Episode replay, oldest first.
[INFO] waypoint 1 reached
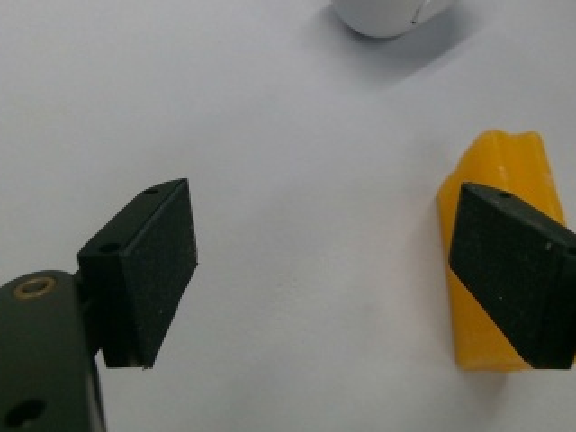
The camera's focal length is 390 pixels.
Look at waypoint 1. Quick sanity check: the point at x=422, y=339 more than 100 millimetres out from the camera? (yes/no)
Yes
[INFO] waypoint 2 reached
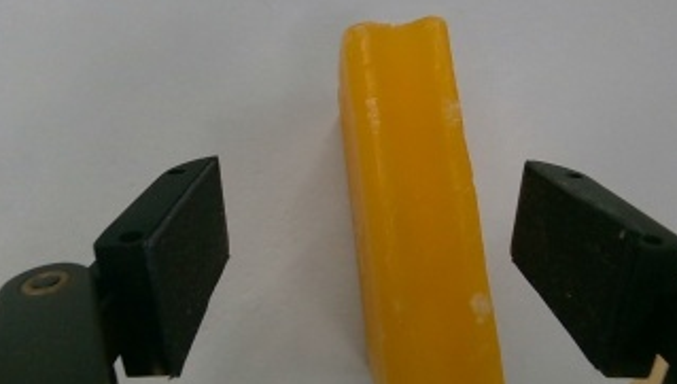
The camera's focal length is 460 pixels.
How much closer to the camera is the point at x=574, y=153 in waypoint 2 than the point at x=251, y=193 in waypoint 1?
48 millimetres
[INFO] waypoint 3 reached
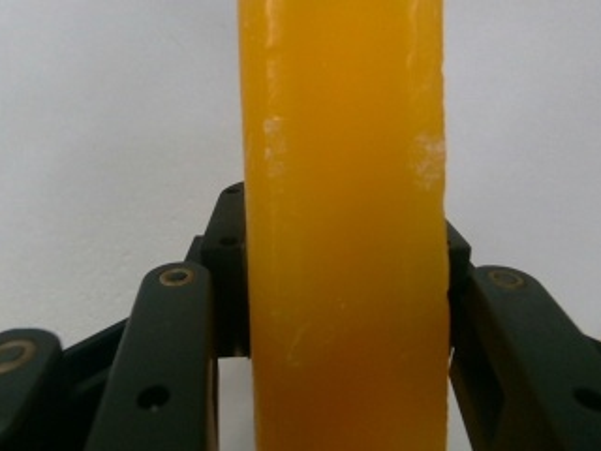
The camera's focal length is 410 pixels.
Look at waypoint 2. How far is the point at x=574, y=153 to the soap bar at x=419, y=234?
About 113 millimetres
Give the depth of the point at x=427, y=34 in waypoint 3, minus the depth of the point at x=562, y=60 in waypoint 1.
-233 millimetres
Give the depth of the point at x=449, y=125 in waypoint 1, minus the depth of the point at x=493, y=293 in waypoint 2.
91 millimetres
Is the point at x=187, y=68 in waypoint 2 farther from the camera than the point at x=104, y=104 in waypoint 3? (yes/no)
Yes
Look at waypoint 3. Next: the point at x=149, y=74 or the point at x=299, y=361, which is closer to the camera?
The point at x=299, y=361
